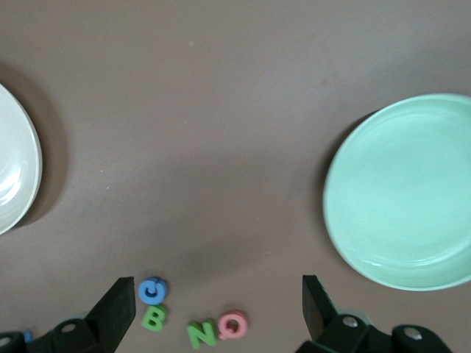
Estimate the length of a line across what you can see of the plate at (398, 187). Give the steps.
Real size ≈ 18.8 cm
Opposite edges: (397, 103), (397, 287)
Size in pixels = 287 - 103 = 184 px
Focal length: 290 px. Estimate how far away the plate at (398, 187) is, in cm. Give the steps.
Depth = focal length × real size / size in pixels = 290 × 18.8 / 184 = 29.6 cm
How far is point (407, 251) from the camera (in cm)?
30.7
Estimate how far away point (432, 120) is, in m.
0.285
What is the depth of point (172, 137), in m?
0.312
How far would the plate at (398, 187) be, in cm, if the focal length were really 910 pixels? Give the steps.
Depth = focal length × real size / size in pixels = 910 × 18.8 / 184 = 93.0 cm
